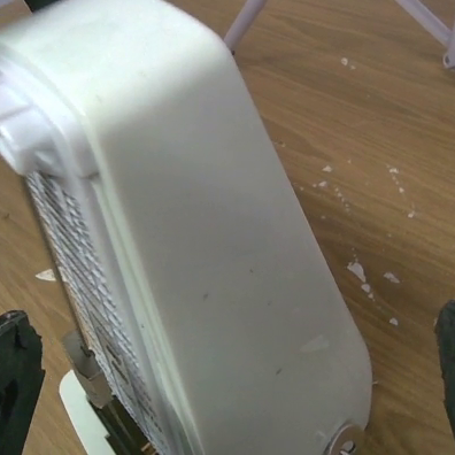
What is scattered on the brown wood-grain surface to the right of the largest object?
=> Small white flakes are scattered on the brown wood-grain surface.
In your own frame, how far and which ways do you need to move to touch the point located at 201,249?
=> left 0.7cm / up 2.7cm / back 0.7cm
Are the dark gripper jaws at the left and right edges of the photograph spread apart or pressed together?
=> The gripper jaws are spread apart.
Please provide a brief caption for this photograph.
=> White appliance with a metallic grille
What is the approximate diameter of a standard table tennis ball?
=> 40 millimetres
